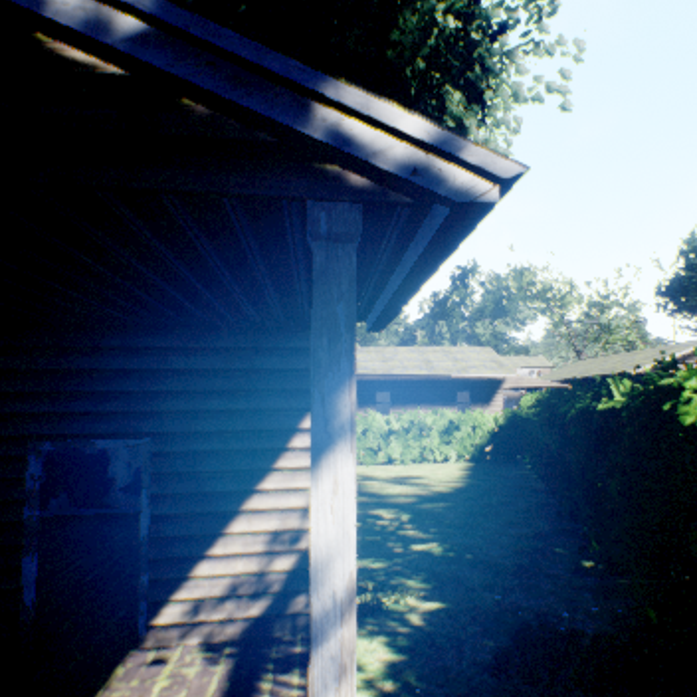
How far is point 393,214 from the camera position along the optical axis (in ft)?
9.85

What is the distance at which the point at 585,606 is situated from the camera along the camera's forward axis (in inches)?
315

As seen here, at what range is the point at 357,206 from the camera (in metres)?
2.85

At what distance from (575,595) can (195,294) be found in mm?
6685

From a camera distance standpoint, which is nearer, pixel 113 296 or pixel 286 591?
pixel 113 296

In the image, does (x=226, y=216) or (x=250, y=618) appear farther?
(x=250, y=618)

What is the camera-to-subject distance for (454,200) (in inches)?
92.8

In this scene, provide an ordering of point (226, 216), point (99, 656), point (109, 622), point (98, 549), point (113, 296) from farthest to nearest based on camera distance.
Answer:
point (98, 549)
point (109, 622)
point (99, 656)
point (113, 296)
point (226, 216)

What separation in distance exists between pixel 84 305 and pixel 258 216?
11.2 ft

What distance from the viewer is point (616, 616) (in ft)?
24.7

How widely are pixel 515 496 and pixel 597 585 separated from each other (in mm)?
9126

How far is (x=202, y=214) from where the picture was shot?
311 centimetres

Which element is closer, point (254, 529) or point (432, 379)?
point (254, 529)

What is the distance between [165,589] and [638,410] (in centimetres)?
559

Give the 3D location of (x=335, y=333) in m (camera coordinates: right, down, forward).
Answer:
(-0.04, -0.07, 2.82)

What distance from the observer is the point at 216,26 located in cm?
228

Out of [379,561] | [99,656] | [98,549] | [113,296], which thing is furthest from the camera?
[98,549]

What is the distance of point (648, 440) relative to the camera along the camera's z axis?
6.28 m

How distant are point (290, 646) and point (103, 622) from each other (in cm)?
266

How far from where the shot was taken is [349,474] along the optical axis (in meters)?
2.77

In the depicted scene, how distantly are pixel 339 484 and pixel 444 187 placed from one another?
4.32 ft

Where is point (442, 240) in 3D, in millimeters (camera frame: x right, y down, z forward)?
(450, -507, 2934)

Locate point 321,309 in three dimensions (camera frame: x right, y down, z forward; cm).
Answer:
(-10, -17, 283)
